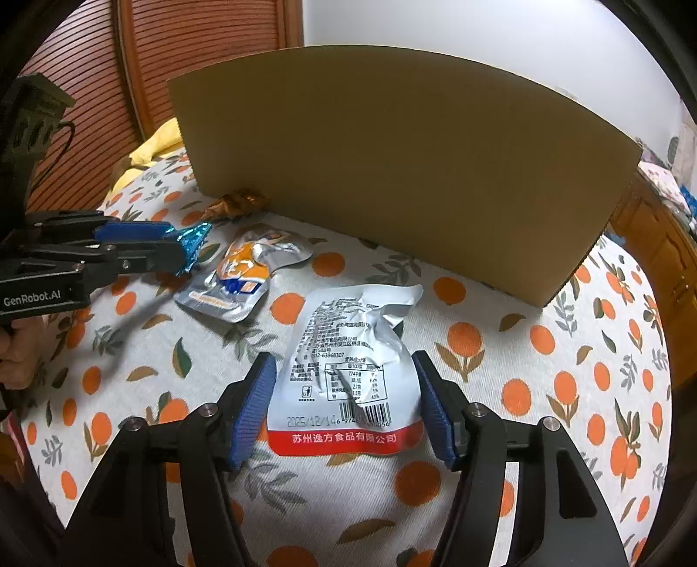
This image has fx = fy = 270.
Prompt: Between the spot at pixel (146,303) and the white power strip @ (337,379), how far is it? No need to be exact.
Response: can't see any white power strip

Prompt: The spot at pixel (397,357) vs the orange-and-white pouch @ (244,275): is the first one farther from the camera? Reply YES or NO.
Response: NO

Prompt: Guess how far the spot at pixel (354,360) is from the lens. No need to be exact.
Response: 106mm

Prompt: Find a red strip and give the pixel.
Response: (343,440)

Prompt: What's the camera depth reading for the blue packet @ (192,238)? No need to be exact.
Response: 139mm

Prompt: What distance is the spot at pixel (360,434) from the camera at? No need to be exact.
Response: 98mm

